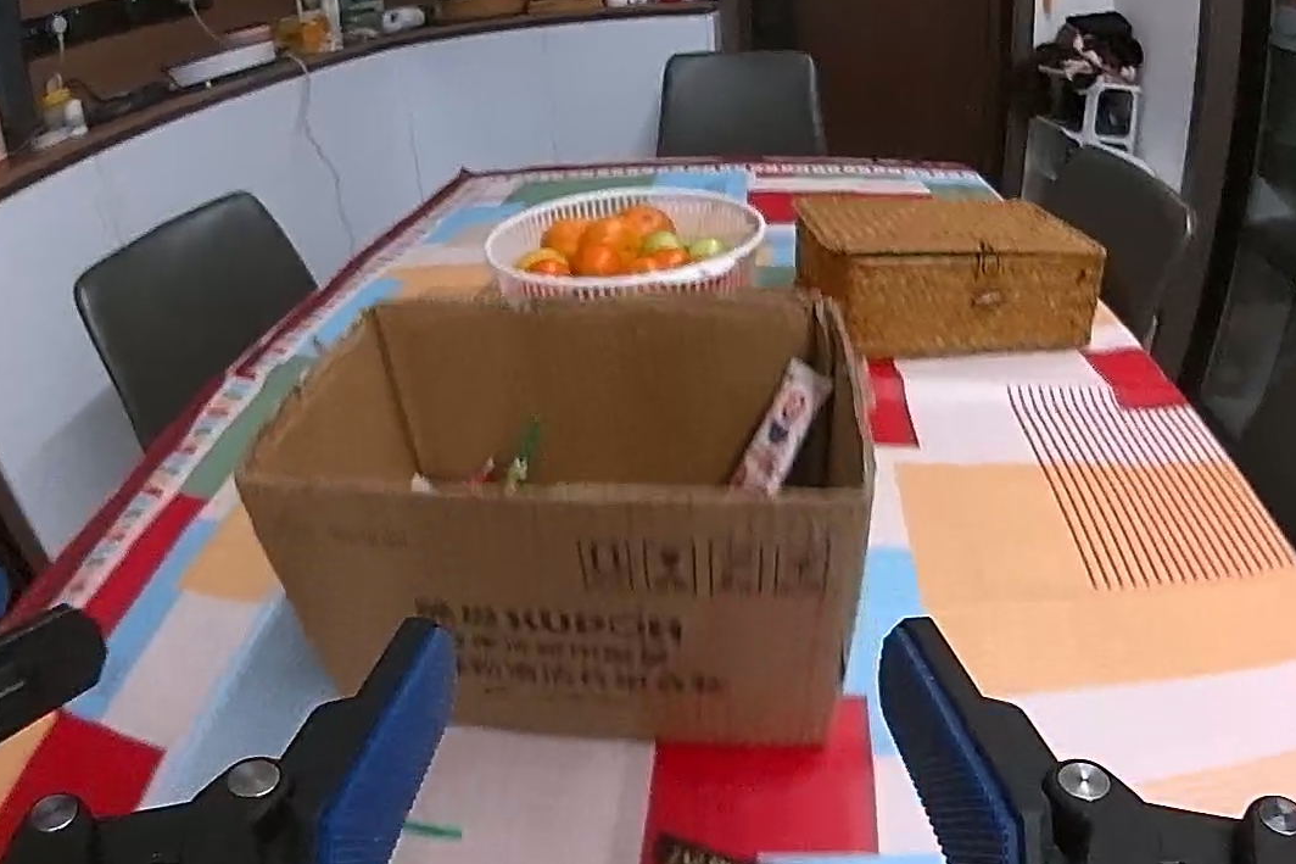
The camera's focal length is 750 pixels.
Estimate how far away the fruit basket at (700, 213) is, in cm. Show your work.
True size ≈ 25.6 cm
Edge pixels: (485, 247), (763, 236)
Size in pixels = √((763 − 485)² + (247 − 236)²) = 278 px
Depth = focal length × true size / size in pixels = 750 × 25.6 / 278 = 69.1 cm
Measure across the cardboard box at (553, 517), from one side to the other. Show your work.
True size ≈ 19.4 cm
Edge pixels: (546, 730), (562, 303)
Size in pixels = √((562 − 546)² + (730 − 303)²) = 427 px
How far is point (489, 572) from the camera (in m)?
0.247
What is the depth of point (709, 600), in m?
0.243
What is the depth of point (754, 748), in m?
0.303
